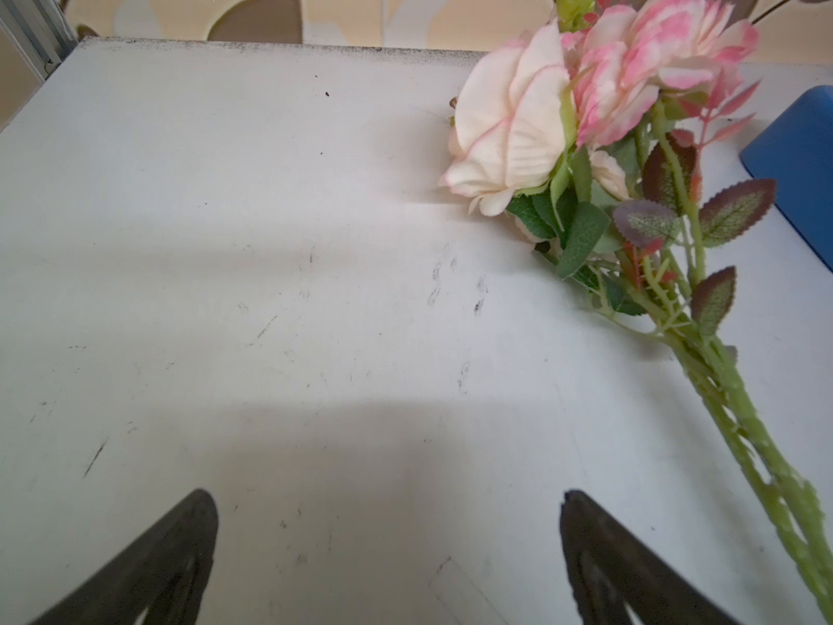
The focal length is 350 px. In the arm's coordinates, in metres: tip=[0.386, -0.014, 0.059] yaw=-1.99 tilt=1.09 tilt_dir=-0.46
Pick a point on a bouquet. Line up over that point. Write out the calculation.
Bouquet: at (573, 150)
Spot straight below the gripper: (381, 530)
Gap right in the picture ≈ 0.089 m
Gap up in the picture ≈ 0.142 m
Picture right, in the arm's axes = (cos(yaw), sin(yaw)) = (cos(-1.99), sin(-1.99)) = (-0.407, -0.913)
Picture up, in the arm's axes = (-sin(yaw), cos(yaw)) = (0.913, -0.407)
Move = gap right × picture right + gap up × picture up = 0.089 × (-0.407, -0.913) + 0.142 × (0.913, -0.407) = (0.093, -0.139) m
New position = tip + move = (0.386, -0.014) + (0.093, -0.139) = (0.479, -0.153) m
Length of the move = √(0.093² + (-0.139)²) = 0.167 m
Lined up to begin with (within 0.02 m)? 0.167 ≥ 0.02, so no
